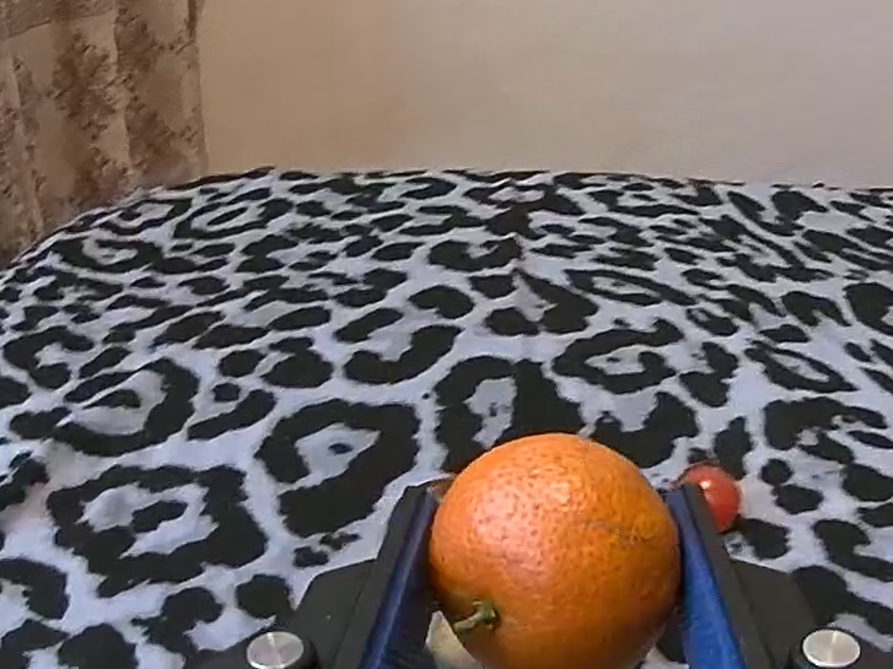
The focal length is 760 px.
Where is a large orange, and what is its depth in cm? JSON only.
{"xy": [557, 568], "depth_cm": 9.4}
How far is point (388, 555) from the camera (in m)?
0.095
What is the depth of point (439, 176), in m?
0.568
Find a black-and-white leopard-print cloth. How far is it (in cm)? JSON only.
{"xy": [188, 409], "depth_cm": 32.0}
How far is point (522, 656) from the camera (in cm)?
9.5
